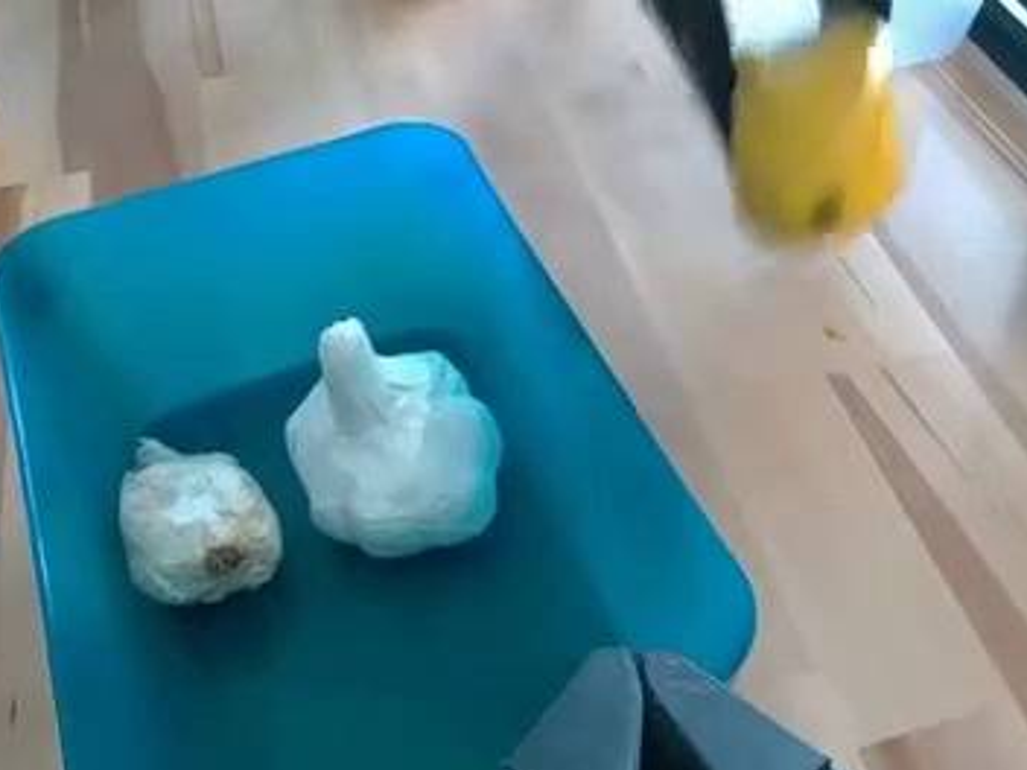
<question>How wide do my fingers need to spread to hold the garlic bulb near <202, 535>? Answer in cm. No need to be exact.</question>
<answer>In reality, the garlic bulb near <202, 535> is 4 cm wide.</answer>
